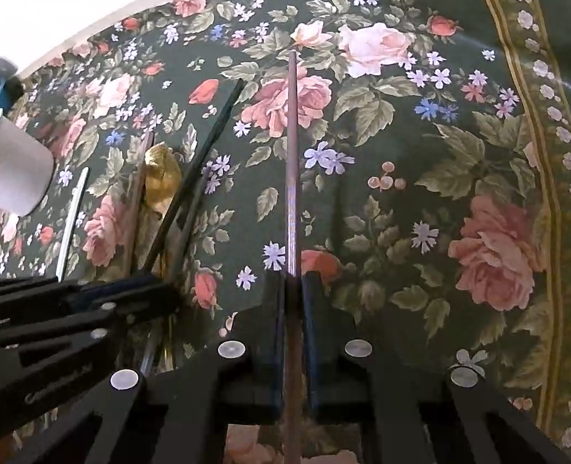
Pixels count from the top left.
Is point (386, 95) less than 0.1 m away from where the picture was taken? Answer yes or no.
No
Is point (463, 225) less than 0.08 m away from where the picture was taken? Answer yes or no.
No
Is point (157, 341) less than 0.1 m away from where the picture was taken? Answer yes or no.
No
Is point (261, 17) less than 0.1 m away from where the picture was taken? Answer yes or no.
No
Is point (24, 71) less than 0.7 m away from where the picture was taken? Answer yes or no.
Yes
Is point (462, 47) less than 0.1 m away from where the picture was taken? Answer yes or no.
No
